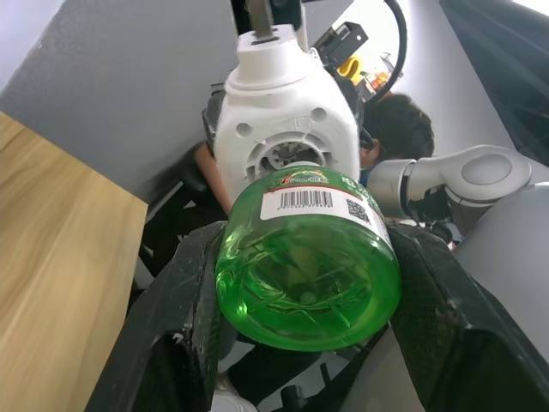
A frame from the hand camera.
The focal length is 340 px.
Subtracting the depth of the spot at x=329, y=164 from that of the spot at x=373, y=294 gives -43 mm.
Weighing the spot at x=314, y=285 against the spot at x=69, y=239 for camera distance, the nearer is the spot at x=314, y=285.
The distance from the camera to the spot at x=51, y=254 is 373 mm.
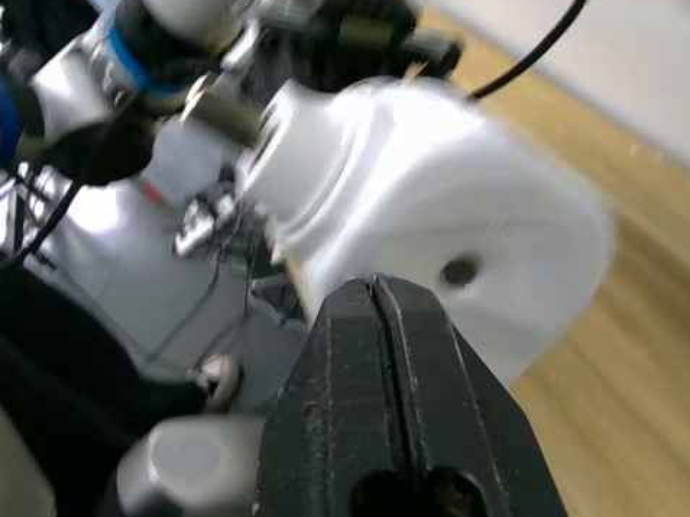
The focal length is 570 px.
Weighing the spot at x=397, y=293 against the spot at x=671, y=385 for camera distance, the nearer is the spot at x=397, y=293.
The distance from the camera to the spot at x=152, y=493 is 411 mm.
